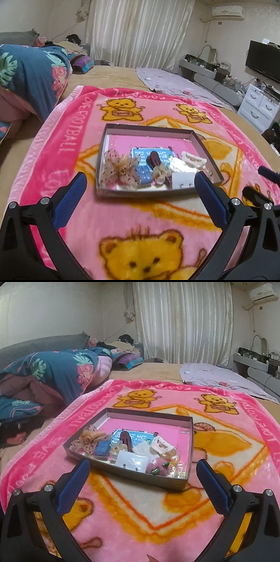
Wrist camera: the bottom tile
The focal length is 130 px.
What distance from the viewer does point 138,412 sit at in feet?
1.427

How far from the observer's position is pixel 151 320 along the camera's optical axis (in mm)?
2081

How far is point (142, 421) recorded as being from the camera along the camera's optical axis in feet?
1.436

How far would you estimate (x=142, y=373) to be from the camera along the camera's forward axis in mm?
1091

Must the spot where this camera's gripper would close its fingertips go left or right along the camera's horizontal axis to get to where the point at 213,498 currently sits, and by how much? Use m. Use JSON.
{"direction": "right", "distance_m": 0.047}

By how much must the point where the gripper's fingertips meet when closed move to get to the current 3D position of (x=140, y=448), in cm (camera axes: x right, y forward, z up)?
(-0.3, 17.0, -2.4)

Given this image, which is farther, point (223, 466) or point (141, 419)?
point (141, 419)

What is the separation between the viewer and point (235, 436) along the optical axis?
33.2cm

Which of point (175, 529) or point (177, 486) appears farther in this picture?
point (177, 486)

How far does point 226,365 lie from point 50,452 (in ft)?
10.212

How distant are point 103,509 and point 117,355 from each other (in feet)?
4.816

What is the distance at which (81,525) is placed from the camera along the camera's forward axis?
15.7 centimetres

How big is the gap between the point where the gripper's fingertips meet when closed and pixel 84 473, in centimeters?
5.9

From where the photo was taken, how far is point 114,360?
4.151 feet

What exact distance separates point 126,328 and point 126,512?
9.876ft

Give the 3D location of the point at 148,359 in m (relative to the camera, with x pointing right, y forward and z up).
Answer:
(0.156, 2.358, 1.213)

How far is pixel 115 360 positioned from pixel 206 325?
2.109 meters

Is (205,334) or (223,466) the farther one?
(205,334)

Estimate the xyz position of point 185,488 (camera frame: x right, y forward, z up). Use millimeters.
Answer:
(88, 223, -130)

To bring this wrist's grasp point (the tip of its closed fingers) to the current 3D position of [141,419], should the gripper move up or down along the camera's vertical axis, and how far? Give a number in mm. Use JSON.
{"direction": "up", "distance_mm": 45}

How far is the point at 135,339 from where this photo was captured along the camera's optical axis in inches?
94.94

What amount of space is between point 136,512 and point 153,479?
69 mm

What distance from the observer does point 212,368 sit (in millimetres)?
1279

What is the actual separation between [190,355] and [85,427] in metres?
2.651

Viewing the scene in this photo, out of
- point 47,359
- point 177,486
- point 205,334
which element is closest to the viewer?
point 177,486

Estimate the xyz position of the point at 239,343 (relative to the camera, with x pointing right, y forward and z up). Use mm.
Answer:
(2131, 1845, 1712)

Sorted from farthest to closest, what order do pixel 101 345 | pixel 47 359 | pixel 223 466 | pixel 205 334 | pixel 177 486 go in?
pixel 205 334
pixel 101 345
pixel 47 359
pixel 223 466
pixel 177 486
